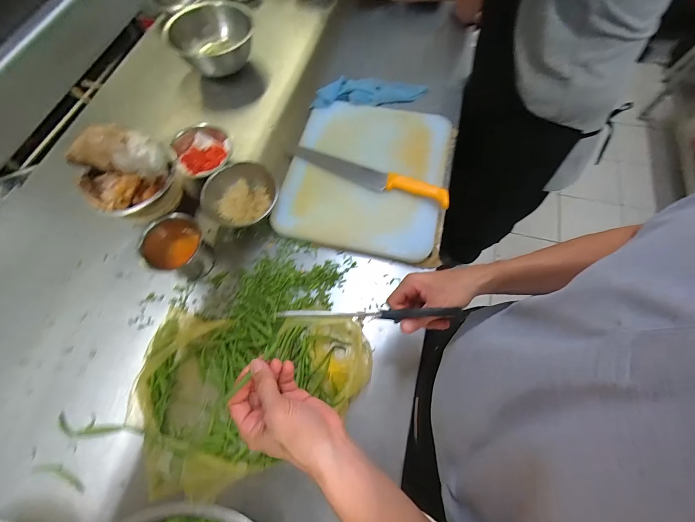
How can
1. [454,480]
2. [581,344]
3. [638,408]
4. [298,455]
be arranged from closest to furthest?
1. [638,408]
2. [581,344]
3. [298,455]
4. [454,480]

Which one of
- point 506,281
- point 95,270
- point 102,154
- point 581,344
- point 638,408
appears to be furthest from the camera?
point 95,270

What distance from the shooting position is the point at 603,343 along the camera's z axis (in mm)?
218

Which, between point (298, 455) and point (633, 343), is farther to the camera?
point (298, 455)

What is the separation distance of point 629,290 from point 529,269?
0.193 meters

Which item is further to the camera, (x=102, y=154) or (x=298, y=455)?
(x=102, y=154)

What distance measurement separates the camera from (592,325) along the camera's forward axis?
234 millimetres

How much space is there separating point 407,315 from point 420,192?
0.347 m

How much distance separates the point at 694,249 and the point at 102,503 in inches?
31.02

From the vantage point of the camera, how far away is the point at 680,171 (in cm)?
163.9

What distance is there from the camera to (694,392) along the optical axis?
159 mm

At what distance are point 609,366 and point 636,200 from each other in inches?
81.26

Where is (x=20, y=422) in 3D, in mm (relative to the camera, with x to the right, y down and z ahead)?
(-580, 286, 545)

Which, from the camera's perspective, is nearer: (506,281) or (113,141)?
(506,281)

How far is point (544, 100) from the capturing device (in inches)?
25.29

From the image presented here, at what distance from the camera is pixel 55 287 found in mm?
671

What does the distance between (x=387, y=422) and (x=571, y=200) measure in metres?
1.828

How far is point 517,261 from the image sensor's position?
0.419 m

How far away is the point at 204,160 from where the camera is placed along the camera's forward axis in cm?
72.0

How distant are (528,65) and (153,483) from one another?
993mm

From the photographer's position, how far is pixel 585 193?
1.729 meters

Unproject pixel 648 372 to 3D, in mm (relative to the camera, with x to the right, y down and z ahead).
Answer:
(178, 66, 182)

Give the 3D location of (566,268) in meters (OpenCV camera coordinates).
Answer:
(0.284, 0.009, 0.400)
